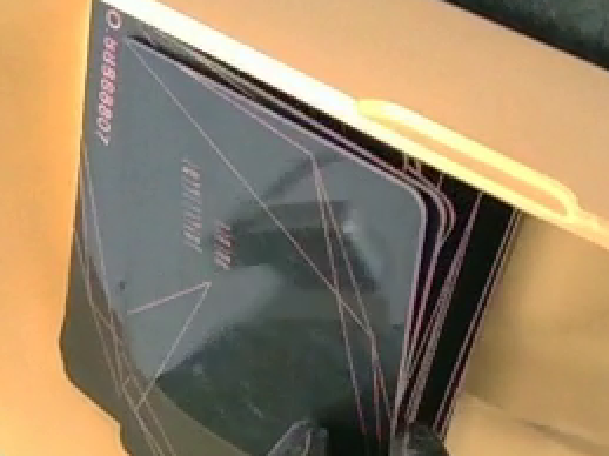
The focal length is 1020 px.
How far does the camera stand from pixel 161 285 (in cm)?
15.8

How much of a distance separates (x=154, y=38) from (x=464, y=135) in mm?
55

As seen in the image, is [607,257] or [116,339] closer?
[607,257]

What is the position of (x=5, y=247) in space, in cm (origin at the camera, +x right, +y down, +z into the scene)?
(-5.0, 0.4, 18.0)

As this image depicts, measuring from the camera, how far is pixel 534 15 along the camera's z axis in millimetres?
136

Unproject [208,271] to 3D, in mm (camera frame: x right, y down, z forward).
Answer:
(-14, 7, 150)

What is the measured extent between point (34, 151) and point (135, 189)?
0.03 m

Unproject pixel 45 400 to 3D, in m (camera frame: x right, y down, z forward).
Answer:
(-0.046, 0.032, 0.187)

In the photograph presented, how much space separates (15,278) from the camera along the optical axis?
0.18 m

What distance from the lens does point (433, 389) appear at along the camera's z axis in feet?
0.46

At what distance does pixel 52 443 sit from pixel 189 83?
0.261ft

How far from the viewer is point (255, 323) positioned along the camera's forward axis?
147 millimetres

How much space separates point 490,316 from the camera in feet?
0.50

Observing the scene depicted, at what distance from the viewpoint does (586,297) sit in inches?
5.54

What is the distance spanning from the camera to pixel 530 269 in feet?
0.48

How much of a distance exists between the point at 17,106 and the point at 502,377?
0.09 m

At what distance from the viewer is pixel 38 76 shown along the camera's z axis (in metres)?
0.17

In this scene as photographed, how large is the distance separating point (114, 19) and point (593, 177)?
7.4cm
